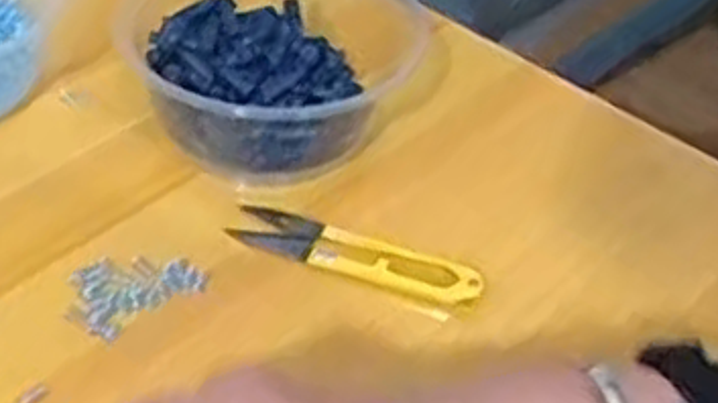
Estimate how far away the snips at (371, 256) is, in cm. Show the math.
Edges: (243, 212), (486, 287)
Real span: about 10.2 cm
Apparent span = sqrt((486 - 243)^2 + (287 - 212)^2) = 254 px
Focal length: about 1220 px
Distance from the camera = focal length * real span / apparent span = 1220 * 10.2 / 254 = 49.0 cm
